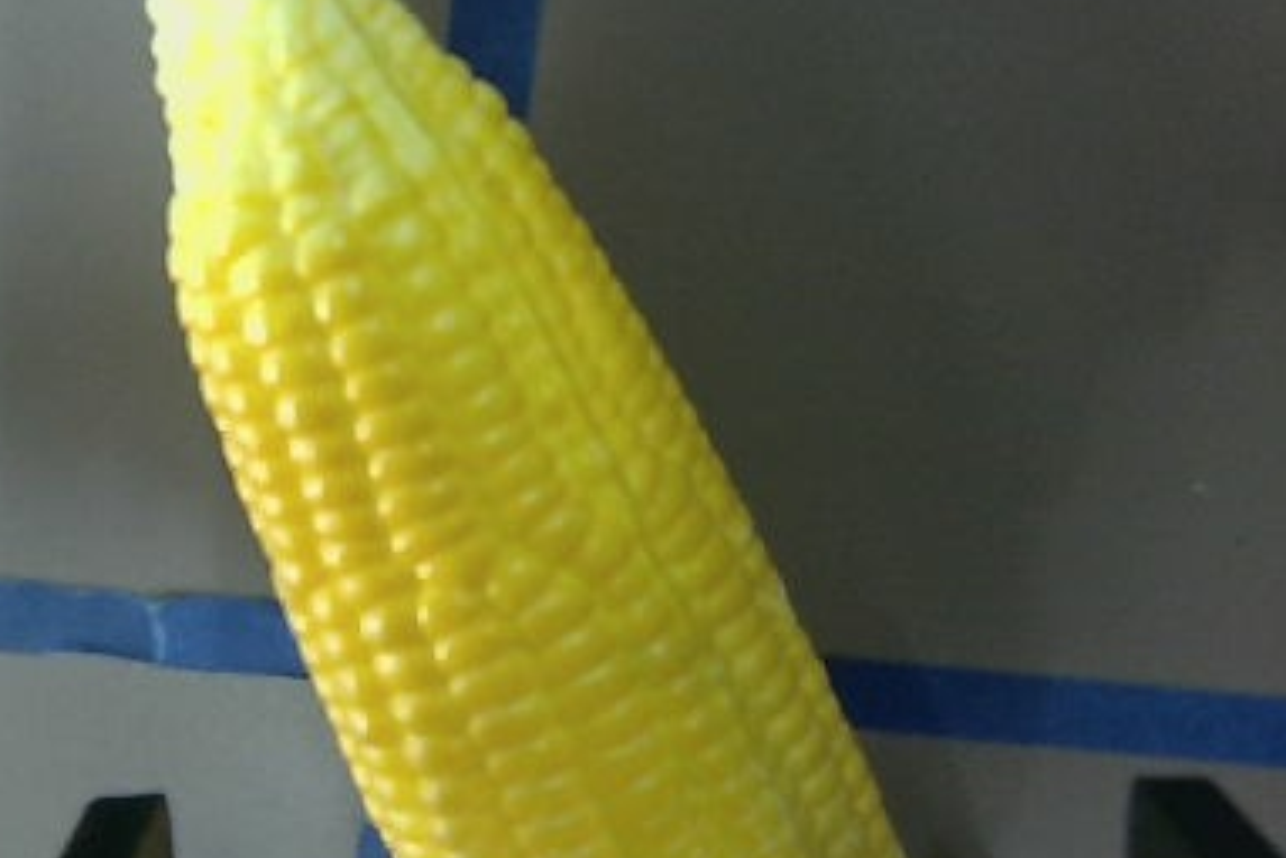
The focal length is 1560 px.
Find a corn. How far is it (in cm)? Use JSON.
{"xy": [513, 523], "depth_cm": 14.7}
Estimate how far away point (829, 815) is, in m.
0.162
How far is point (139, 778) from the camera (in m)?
0.200
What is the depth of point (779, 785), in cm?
15.8
